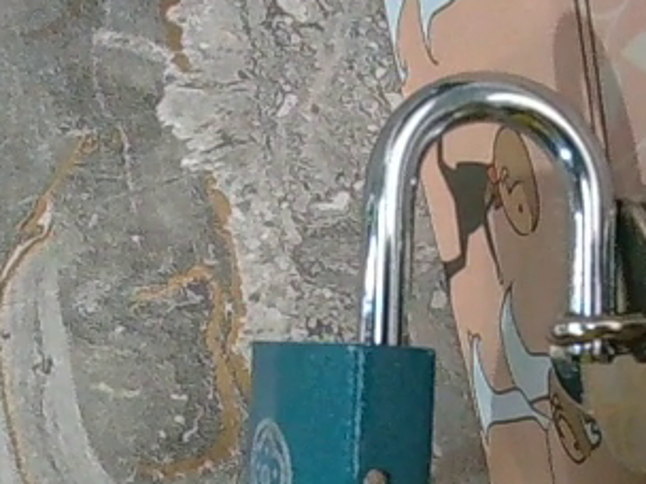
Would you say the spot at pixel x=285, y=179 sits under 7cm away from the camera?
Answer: no
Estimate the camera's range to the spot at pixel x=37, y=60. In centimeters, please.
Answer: 12
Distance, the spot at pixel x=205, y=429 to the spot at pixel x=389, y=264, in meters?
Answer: 0.05
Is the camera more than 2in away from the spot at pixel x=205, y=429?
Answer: yes
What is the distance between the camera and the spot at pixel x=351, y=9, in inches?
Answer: 5
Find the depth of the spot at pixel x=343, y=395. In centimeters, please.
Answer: 6
